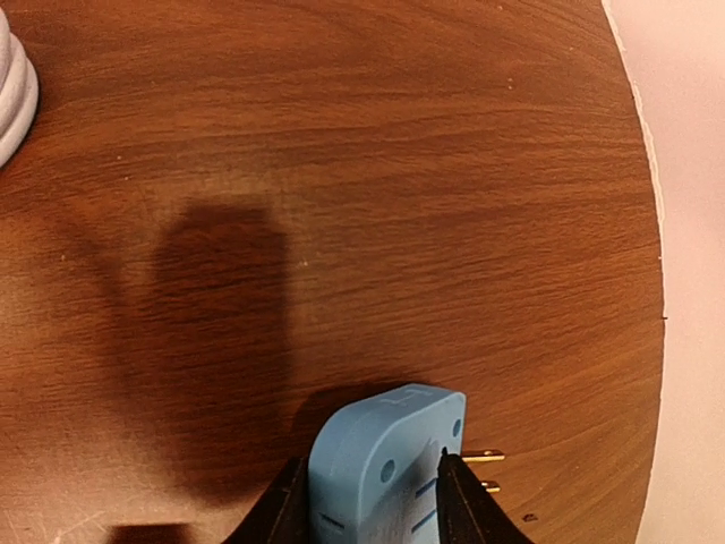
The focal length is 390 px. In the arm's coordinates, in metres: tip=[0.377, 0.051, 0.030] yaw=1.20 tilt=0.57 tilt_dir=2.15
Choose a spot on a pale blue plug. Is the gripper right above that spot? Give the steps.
Pale blue plug: at (376, 452)
Where the gripper would land: (374, 475)
Error right in the picture ≈ -0.004 m
Error up in the picture ≈ 0.012 m
Picture right, in the arm's axes = (cos(yaw), sin(yaw)) = (cos(1.20), sin(1.20)) = (0.362, 0.932)
Picture up, in the arm's axes = (-sin(yaw), cos(yaw)) = (-0.932, 0.362)
Move = error right · picture right + error up · picture up = -0.004 · (0.362, 0.932) + 0.012 · (-0.932, 0.362) = (-0.013, 0.001) m
Target = tip + move = (0.377, 0.051) + (-0.013, 0.001) = (0.364, 0.052) m
Length of the move = √((-0.013)² + 0.001²) = 0.013 m
Lined up (within 0.02 m)? 0.013 < 0.02, so yes
